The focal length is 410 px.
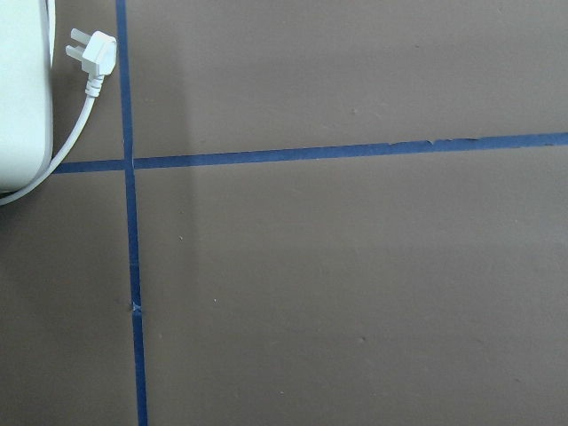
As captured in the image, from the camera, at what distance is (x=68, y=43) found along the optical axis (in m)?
0.389

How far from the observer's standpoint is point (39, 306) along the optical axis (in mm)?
403

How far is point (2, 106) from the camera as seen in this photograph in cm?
32.4

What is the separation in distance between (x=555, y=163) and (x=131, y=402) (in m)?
0.422

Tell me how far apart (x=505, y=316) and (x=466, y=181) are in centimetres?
11.3

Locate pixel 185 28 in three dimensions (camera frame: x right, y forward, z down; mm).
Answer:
(-88, 370, -167)

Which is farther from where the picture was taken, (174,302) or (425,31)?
(174,302)

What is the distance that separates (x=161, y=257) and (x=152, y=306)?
4.7 centimetres

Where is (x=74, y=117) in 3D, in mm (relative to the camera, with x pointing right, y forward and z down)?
(-198, 390, -93)

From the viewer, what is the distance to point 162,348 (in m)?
0.382

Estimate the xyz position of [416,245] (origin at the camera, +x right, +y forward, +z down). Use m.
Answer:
(0.109, 0.341, 0.025)

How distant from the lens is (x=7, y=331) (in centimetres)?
41.0

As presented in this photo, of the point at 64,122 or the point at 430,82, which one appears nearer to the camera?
the point at 430,82

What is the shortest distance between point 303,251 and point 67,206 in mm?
230

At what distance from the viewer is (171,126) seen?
1.229 feet

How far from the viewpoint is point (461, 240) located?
1.097ft

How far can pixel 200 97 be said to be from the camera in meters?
0.369

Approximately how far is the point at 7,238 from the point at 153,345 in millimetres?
183

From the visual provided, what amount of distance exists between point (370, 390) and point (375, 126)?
0.223 meters

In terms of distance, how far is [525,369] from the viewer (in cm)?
32.8
